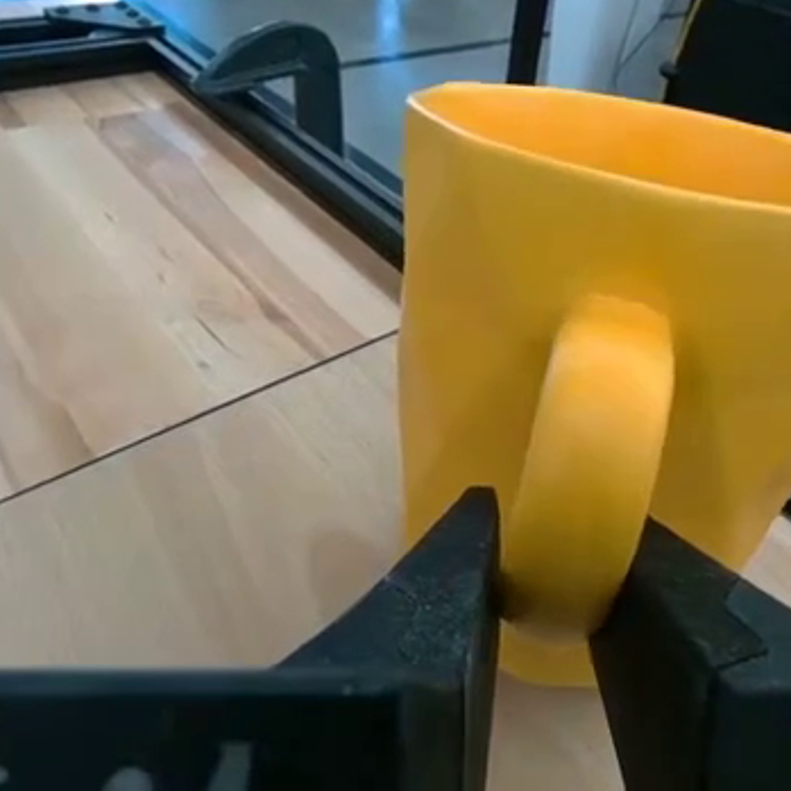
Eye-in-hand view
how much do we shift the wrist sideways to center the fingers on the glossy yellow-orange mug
Right: 13 millimeters
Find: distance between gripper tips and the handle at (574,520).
30 millimeters
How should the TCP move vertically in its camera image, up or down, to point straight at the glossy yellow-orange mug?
Up
